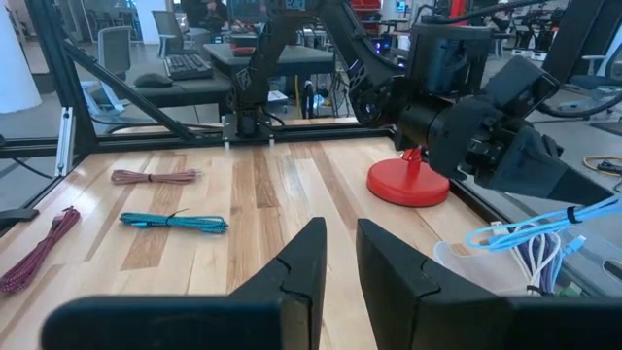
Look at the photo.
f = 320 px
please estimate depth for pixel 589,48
about 172.0 in
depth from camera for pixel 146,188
about 22.4 in
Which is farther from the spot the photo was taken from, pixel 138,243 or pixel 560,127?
pixel 560,127
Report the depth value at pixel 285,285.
about 2.4 in
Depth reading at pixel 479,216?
about 20.1 in
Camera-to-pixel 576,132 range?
about 127.6 in
